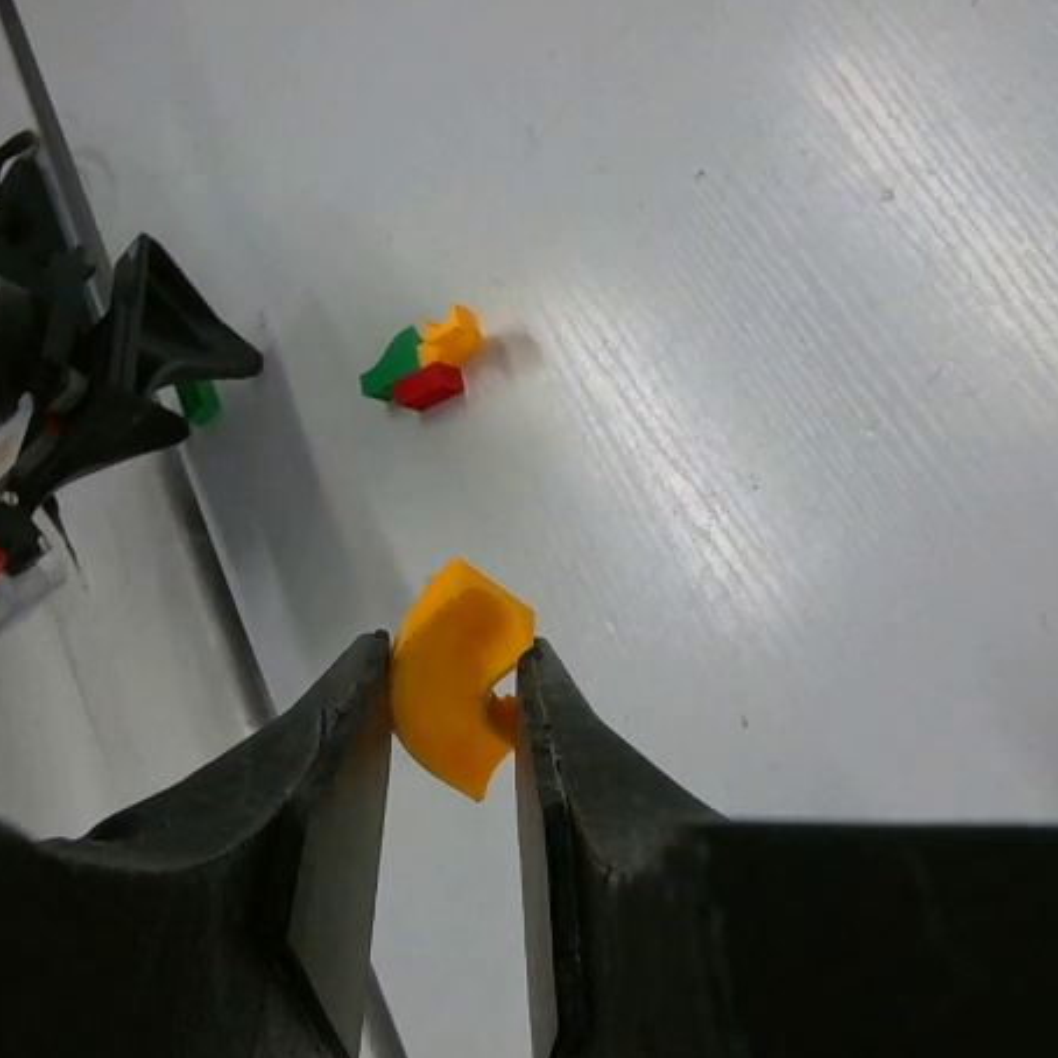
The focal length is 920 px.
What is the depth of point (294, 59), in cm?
43.9
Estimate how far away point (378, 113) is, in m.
0.404
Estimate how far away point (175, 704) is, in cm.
45.7
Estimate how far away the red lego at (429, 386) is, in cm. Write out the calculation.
Physical size ≈ 2.9 cm
Edges: (395, 403), (460, 372)
Size in pixels = √((460 − 395)² + (403 − 372)²) = 72 px
Distance = focal length × physical size ÷ size in pixels = 920 × 2.9 ÷ 72 = 37.1 cm
